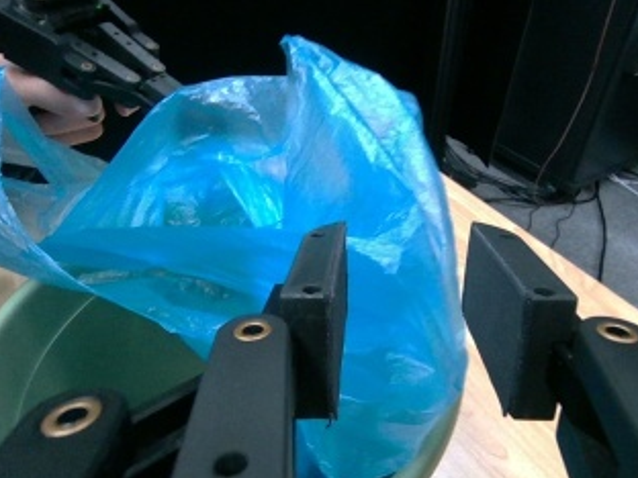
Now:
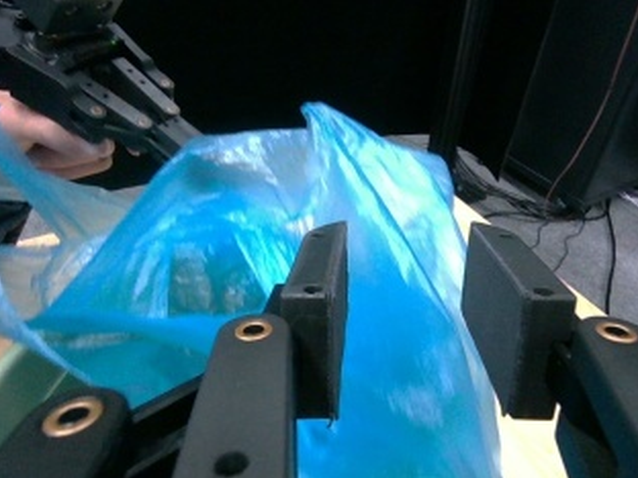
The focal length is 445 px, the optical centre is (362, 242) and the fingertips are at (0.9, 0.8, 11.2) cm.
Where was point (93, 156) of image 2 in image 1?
[85, 117]
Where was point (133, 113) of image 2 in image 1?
[122, 69]
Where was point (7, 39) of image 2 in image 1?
out of view
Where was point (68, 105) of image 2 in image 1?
[59, 61]
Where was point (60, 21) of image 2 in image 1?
out of view
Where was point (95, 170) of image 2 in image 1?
[87, 138]
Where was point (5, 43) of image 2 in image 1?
out of view
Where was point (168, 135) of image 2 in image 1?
[156, 89]
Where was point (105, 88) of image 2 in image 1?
[93, 48]
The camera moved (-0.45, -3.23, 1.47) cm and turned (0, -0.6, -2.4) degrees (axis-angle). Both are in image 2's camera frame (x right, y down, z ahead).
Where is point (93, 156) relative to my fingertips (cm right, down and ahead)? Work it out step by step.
In image 1: (85, 117)
Lens distortion: small
With the camera's turn undone = (85, 117) rotated by (0, 0.6, 2.4) degrees = (97, 106)
Shift in y = 106 - 156 = -50 px
Pixels from centre = 106 - 242 = -136 px
Depth = (focal length * move down - pixels from centre * move ahead) / shift = (445 * (-3.23) - (-136) * 1.47) / (-50) = (-1437.35 - (-199.92)) / (-50) = -1237.43 / (-50) = 24.7 cm
Right of the camera = (x - centre x) * depth / focal length = (93 - 362) * 24.7 / 445 = -14.9 cm
Down from the camera = (y - centre y) * depth / focal length = (156 - 242) * 24.7 / 445 = -4.8 cm
From the fingertips = (right, down, depth) - fingertips = (-14.9, -4.8, 24.7) - (0.9, 0.8, 11.2) = (-15.8, -5.6, 13.5) cm
Between the fingers? no
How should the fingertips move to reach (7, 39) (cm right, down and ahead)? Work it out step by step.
In image 1: out of view, so can't triangulate
Estimated depth: about 21.6 cm
Right of the camera: about -17.4 cm
Down from the camera: about -9.9 cm
From the fingertips = (right, down, depth) - fingertips = (-17.4, -9.9, 21.6) - (0.9, 0.8, 11.2) = (-18.3, -10.7, 10.4) cm
Between the fingers? no
